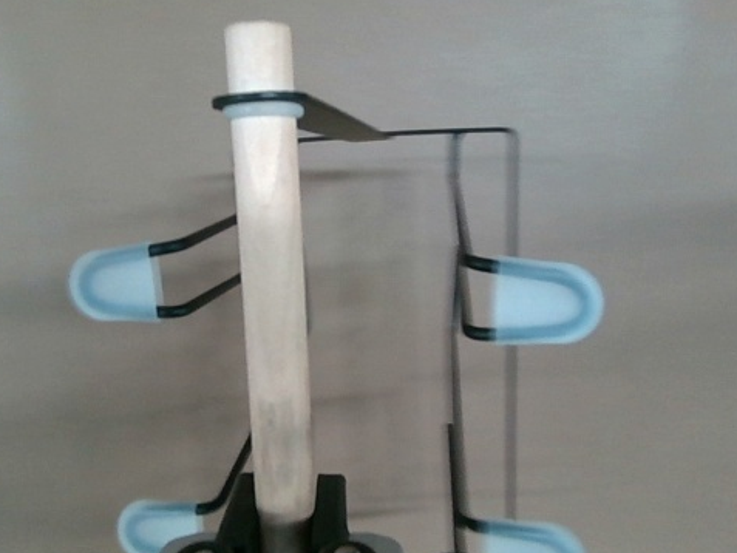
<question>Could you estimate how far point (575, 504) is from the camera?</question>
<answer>About 442 mm.</answer>
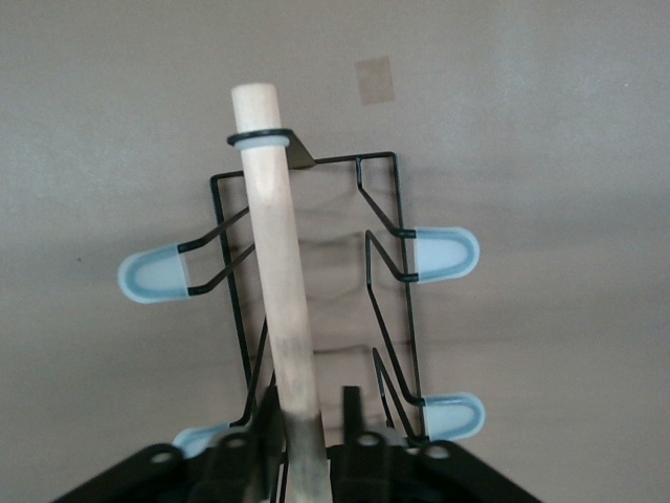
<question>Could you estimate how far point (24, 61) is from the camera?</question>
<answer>About 274 mm.</answer>
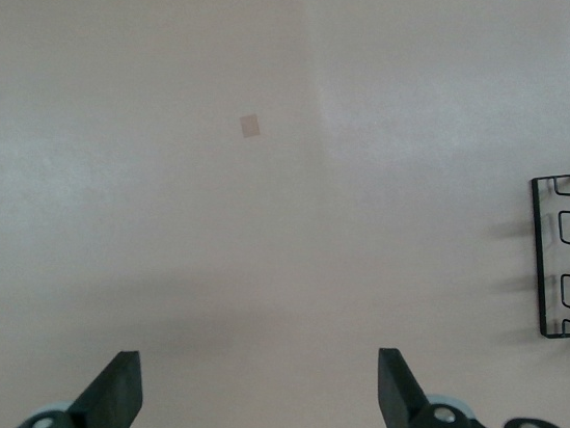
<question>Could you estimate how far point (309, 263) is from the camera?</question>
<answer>About 570 mm.</answer>
